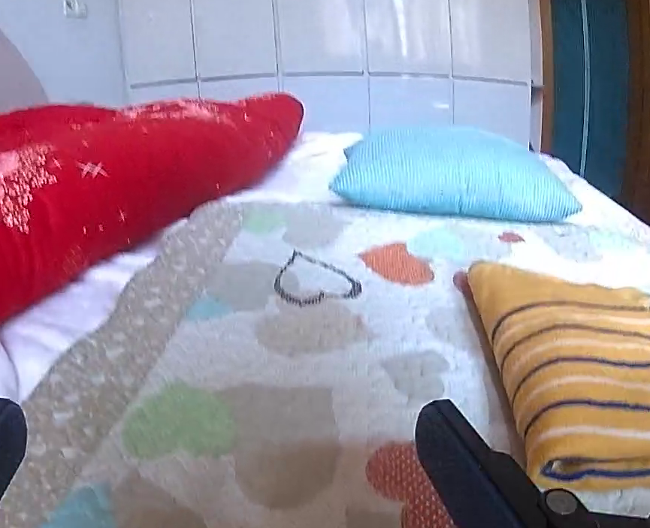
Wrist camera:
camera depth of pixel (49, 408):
30.8 cm
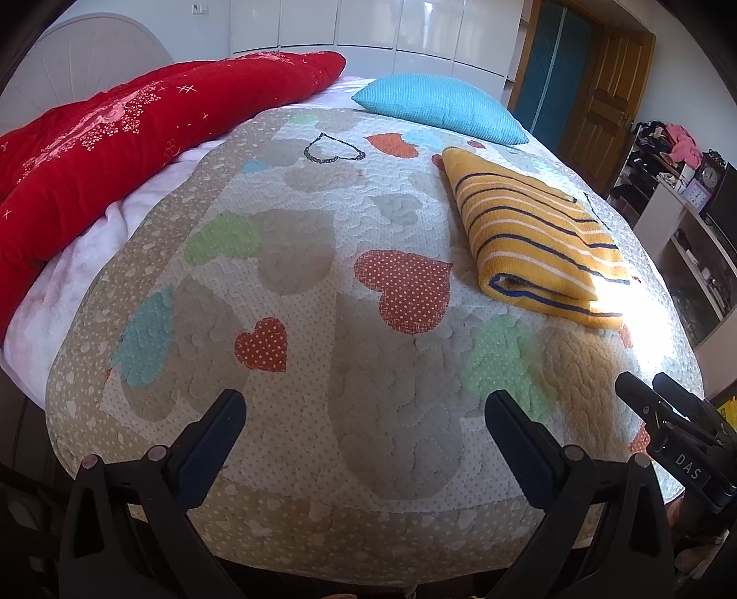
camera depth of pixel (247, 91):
45.3 cm
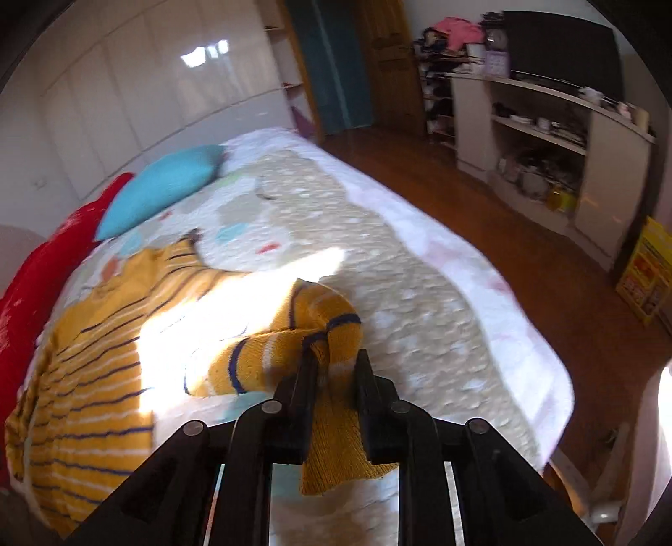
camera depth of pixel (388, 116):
231.1 cm
